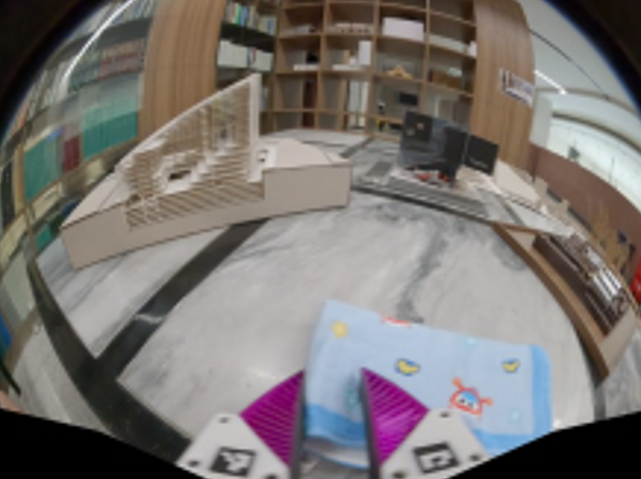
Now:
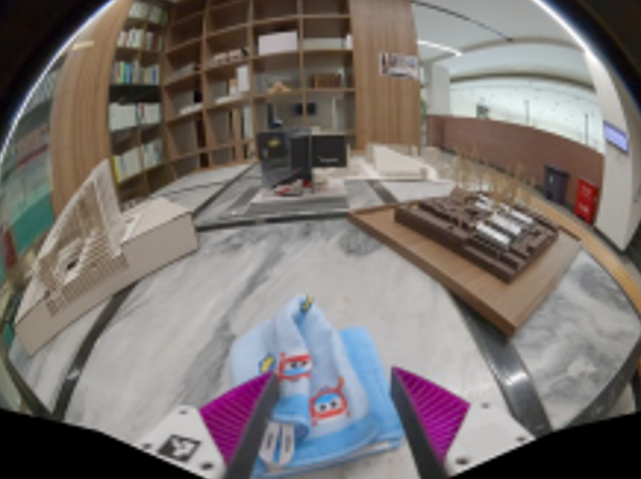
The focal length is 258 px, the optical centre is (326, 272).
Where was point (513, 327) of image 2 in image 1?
[607, 373]
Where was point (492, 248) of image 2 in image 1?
[602, 301]
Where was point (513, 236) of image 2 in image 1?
[611, 296]
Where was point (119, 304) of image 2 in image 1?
[242, 237]
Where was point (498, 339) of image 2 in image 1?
[595, 380]
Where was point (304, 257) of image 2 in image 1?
[467, 253]
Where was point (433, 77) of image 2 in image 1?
[537, 107]
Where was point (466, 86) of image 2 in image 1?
[564, 125]
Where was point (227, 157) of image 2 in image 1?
[334, 123]
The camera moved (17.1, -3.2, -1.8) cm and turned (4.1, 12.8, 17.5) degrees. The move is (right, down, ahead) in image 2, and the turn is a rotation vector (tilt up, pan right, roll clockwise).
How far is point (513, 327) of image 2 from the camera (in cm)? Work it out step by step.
In image 1: (607, 373)
Lens distortion: too large to triangulate
Depth by eye ≈ 24.7 cm
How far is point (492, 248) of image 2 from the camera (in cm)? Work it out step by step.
In image 1: (602, 301)
Lens distortion: too large to triangulate
Depth by eye ≈ 37.7 cm
